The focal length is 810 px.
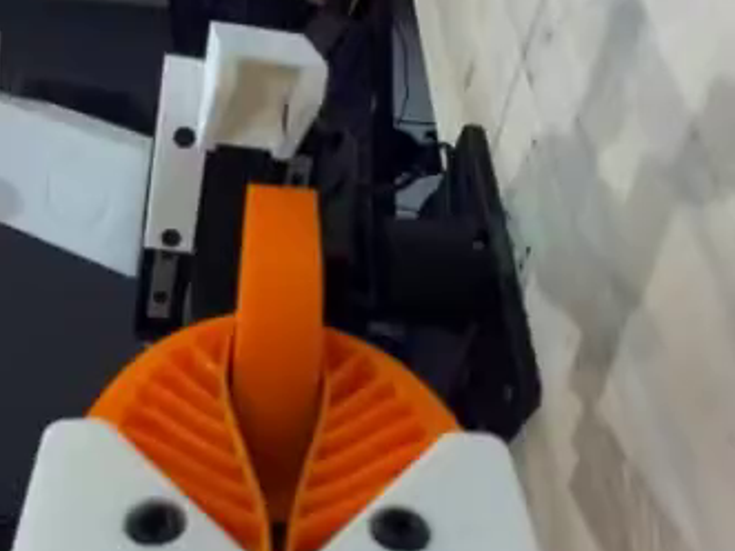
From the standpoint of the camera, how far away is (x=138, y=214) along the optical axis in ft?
1.069

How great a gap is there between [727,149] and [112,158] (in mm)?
228

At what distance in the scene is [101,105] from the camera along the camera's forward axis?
14.86 inches

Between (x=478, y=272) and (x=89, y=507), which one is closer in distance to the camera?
(x=89, y=507)

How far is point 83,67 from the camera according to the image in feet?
9.912

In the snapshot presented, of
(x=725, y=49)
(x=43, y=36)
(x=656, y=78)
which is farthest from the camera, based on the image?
(x=43, y=36)

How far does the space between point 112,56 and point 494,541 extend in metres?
3.243

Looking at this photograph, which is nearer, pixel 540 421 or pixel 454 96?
pixel 540 421

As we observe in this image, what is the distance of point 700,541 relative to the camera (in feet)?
0.960

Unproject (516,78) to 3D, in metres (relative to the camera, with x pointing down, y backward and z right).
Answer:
(-0.112, -0.484, 0.083)

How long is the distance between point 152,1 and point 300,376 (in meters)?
3.455

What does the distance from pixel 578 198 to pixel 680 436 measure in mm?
131

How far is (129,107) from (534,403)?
9.69 inches

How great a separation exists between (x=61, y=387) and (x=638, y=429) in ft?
7.532

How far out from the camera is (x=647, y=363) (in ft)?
1.090

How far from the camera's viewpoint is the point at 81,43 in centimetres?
307.9

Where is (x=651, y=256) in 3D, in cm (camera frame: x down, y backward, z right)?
(-0.7, -33.8, 11.0)

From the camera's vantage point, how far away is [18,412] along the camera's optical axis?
7.532ft

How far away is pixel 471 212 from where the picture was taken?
0.505 metres

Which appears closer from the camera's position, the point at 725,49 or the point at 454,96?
the point at 725,49

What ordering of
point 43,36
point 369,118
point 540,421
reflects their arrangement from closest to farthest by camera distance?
point 540,421, point 369,118, point 43,36

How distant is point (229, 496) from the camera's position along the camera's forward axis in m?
0.142

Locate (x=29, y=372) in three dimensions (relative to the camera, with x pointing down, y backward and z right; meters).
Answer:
(0.296, -2.366, -1.030)
